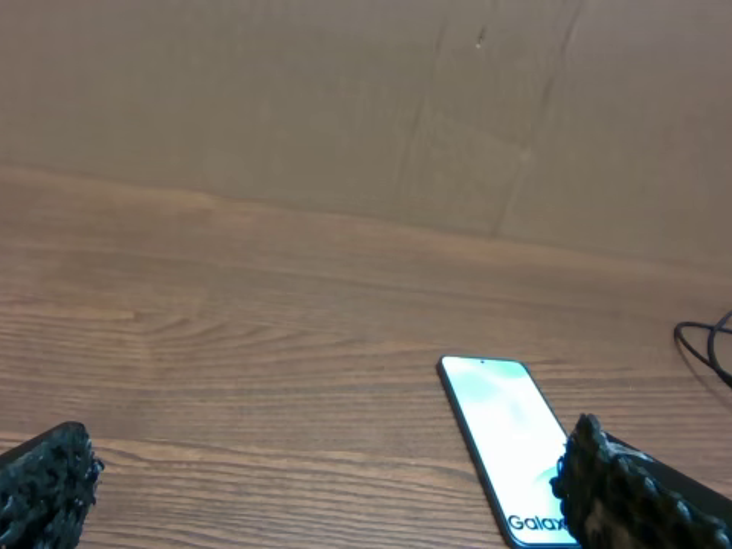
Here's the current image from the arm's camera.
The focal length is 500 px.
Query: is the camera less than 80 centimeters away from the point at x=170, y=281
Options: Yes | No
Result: Yes
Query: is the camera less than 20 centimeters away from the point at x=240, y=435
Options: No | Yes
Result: No
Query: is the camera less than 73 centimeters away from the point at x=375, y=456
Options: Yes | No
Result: Yes
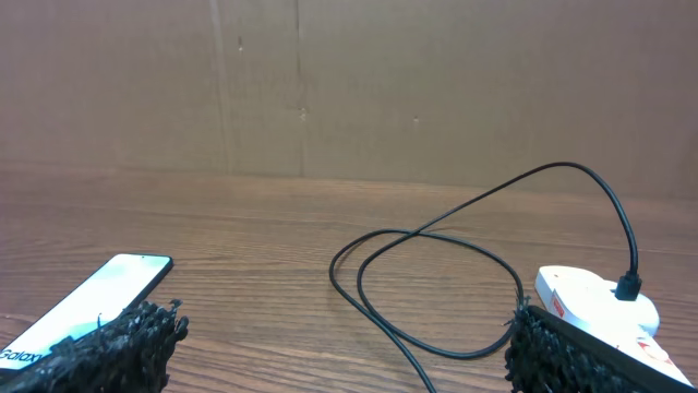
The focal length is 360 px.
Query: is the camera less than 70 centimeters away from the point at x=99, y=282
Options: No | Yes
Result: Yes
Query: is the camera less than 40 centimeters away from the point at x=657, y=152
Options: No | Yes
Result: No
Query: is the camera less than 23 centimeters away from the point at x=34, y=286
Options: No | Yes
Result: No
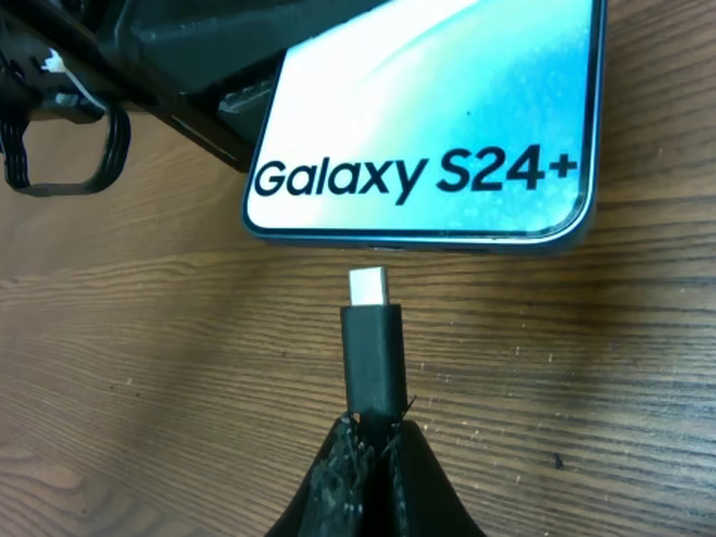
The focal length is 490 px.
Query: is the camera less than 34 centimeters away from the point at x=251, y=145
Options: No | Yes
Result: Yes
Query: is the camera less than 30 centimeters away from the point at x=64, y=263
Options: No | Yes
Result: No
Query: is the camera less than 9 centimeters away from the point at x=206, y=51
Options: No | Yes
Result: No
